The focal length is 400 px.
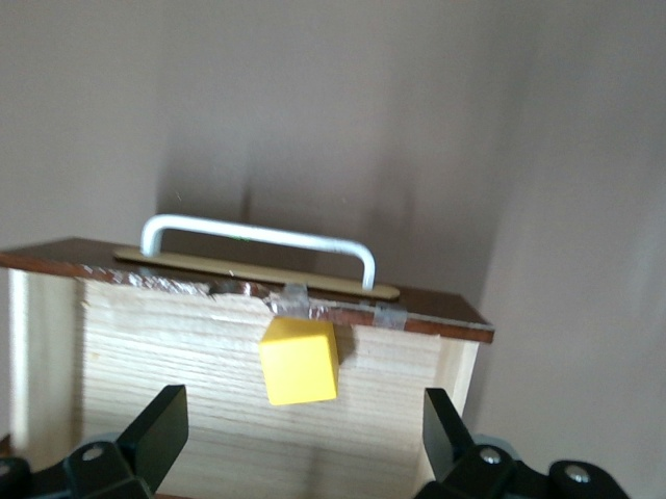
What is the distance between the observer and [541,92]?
38.2 centimetres

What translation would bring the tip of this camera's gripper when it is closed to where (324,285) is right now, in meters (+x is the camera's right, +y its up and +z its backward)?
(0.003, 0.036, -0.116)

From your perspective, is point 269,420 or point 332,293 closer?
point 332,293

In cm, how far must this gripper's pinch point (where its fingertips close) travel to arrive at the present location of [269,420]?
20.6

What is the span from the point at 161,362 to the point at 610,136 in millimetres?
466

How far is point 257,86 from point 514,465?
0.384 m

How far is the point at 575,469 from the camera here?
96 millimetres

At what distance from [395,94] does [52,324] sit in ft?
1.170

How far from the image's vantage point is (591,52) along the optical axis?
0.372 m

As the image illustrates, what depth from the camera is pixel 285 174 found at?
41.4 cm

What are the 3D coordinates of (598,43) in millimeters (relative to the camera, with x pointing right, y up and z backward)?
(244, 193, -370)

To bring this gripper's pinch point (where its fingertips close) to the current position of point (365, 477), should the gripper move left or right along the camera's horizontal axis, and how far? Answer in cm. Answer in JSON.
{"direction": "right", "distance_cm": 3.7}

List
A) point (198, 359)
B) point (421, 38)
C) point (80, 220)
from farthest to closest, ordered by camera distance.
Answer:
point (80, 220)
point (421, 38)
point (198, 359)

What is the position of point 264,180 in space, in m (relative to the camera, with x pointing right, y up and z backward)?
(-0.073, 0.073, -0.417)

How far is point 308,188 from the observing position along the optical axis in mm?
417

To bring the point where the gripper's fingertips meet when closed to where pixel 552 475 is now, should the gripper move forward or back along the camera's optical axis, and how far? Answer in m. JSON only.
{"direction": "back", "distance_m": 0.067}

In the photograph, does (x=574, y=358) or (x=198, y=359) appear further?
(x=574, y=358)

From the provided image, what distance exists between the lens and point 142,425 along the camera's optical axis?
12.0 cm

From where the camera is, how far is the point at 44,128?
416 millimetres

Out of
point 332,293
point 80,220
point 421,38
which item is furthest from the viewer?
point 80,220

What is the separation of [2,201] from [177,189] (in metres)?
0.198

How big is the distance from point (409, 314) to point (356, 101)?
0.775 ft

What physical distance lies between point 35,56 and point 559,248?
0.567m

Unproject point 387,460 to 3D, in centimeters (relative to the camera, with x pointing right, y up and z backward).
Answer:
(4.5, -18.1, -34.6)

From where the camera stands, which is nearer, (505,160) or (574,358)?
(505,160)

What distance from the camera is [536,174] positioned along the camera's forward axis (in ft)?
1.315

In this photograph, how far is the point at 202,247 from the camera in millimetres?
439
